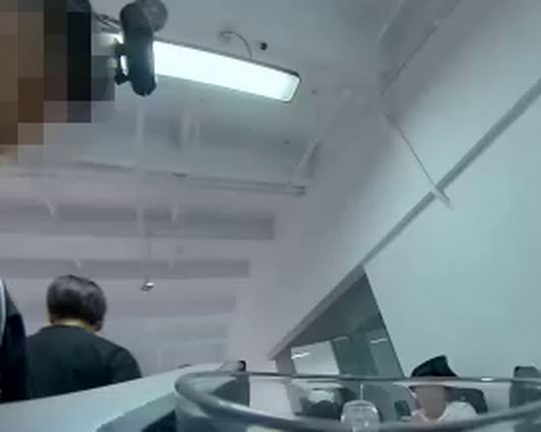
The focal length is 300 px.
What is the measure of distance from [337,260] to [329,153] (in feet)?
3.504

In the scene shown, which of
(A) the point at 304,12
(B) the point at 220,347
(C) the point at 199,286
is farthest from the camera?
(B) the point at 220,347

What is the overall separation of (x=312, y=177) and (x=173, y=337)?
462.9 cm

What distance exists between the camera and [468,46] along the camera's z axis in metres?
1.399

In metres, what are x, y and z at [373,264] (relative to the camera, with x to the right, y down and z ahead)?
(0.812, 0.401, 2.298)

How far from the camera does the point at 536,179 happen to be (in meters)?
1.060

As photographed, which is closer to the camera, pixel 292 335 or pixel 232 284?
pixel 292 335

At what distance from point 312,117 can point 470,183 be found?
1673 millimetres

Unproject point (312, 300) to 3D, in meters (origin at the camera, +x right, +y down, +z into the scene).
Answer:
(0.418, 0.912, 3.181)

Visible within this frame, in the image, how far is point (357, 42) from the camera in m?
1.988

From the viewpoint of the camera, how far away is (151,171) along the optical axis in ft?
9.542

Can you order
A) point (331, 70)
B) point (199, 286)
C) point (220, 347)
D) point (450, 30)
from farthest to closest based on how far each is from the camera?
point (220, 347) > point (199, 286) > point (331, 70) > point (450, 30)

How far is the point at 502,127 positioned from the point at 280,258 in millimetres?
3234

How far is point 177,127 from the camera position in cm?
270.8

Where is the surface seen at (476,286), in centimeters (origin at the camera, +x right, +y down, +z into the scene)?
(112.6, 41.5, 137.6)

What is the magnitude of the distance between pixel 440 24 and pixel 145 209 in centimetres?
356.6

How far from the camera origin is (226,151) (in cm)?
300.9

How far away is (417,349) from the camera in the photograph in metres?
1.785

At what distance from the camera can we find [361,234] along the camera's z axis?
2.383 metres

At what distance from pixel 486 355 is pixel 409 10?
2430mm

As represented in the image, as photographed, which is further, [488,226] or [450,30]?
[450,30]

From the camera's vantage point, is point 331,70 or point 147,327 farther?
point 147,327

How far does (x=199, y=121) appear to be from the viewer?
105.26 inches
